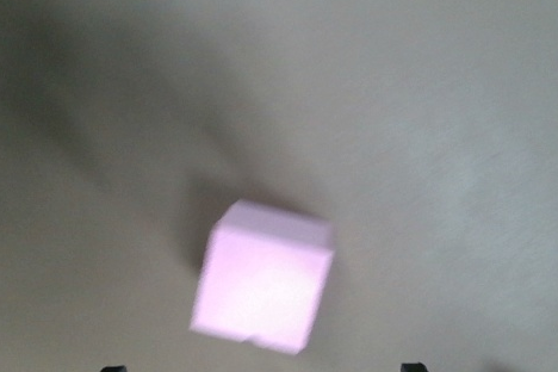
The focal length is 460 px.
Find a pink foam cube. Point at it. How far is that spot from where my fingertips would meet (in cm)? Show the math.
Where the fingertips would meet: pixel (265, 371), depth ≈ 16.4 cm
Pink foam cube: pixel (262, 291), depth ≈ 24.7 cm
Ahead = object depth - fingertip depth = 24.7 - 16.4 = 8.3 cm
Right of the fingertips ≈ -0.7 cm
Down from the fingertips ≈ -1.3 cm
Straight-line distance = sqrt(ahead^2 + right^2 + down^2) = sqrt(8.3^2 + (-0.7)^2 + (-1.3)^2) = 8.4 cm
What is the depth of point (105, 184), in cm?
29.5
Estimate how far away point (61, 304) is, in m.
0.317
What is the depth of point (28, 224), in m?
0.303
